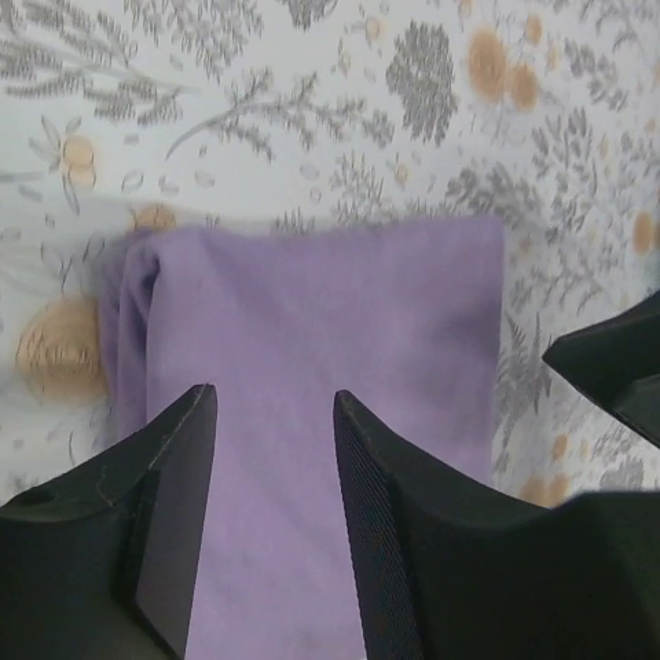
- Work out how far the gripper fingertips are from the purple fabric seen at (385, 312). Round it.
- about 0.12 metres
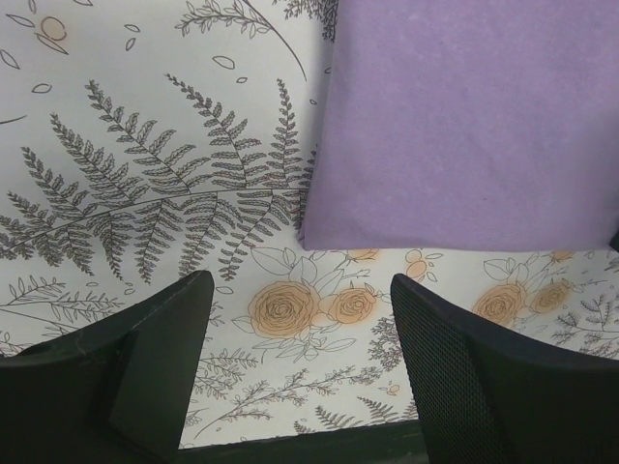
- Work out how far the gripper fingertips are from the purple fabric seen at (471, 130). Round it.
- about 0.11 metres
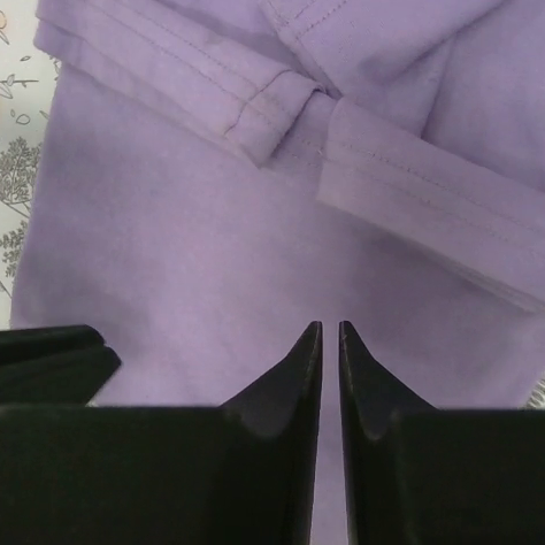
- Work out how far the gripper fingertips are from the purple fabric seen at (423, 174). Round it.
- about 0.06 metres
